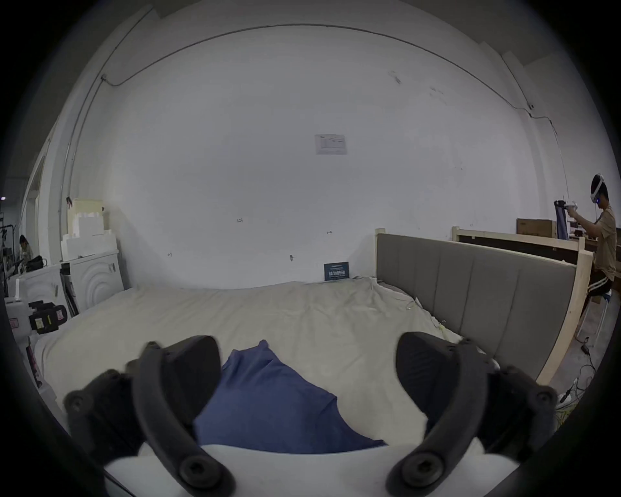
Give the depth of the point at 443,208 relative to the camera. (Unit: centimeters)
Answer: around 128.8 cm
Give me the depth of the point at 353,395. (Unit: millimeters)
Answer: around 337 mm
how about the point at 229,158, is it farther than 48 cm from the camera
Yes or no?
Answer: yes
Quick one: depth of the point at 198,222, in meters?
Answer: around 1.169 m
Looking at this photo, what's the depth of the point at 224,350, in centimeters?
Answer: around 50.8 cm
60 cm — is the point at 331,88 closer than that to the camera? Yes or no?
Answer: no
